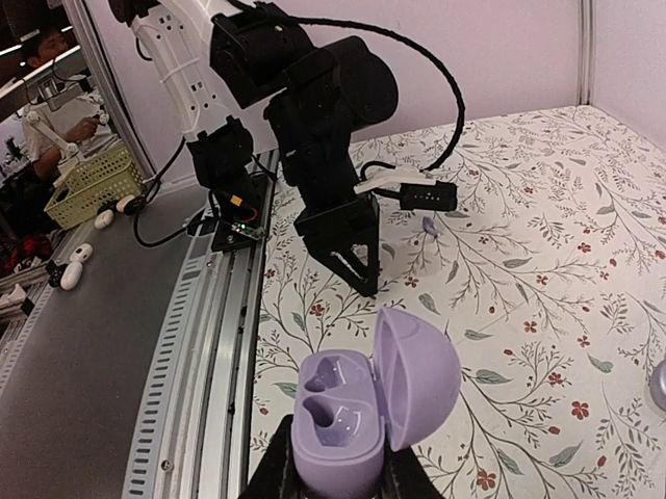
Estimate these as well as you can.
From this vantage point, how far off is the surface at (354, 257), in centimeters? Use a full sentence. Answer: In camera coordinates, the surface at (354, 257) has a depth of 36.0 cm.
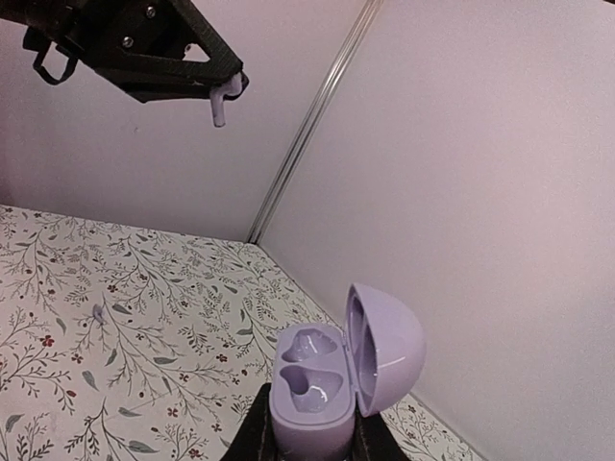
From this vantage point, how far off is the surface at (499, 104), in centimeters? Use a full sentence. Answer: In camera coordinates, the surface at (499, 104) has a depth of 55.5 cm.
